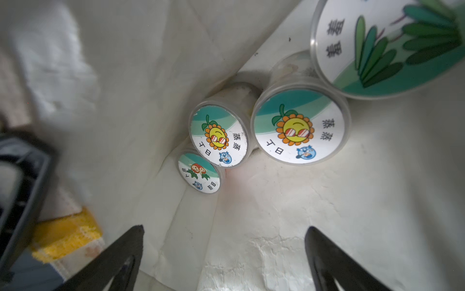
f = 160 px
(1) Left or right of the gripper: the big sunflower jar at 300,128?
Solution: right
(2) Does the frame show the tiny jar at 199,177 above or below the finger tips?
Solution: above
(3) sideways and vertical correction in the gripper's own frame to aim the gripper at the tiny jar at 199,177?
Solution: left by 4.3 centimeters, then down by 6.8 centimeters
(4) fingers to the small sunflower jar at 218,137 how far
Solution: 10.9 centimeters
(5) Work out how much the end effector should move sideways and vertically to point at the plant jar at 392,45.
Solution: right by 9.7 centimeters, then up by 9.3 centimeters
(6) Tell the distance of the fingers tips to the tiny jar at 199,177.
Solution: 16.2 centimeters
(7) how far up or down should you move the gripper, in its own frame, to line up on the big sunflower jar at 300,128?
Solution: up by 3.3 centimeters
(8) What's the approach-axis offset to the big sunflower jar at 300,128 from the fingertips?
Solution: 7.4 centimeters
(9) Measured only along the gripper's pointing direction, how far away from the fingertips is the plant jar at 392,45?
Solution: 4.8 centimeters
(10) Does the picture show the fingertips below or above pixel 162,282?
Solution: above
